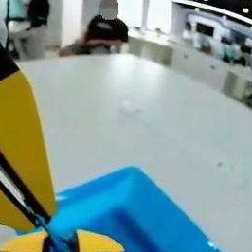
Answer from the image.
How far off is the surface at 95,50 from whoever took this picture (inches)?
84.5 inches
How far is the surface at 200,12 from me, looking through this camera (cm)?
440.6 centimetres
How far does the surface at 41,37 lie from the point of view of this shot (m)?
1.837 metres
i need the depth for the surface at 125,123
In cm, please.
38.3 centimetres
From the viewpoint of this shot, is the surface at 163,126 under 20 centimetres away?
no
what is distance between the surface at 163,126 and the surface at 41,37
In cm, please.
194.2 centimetres
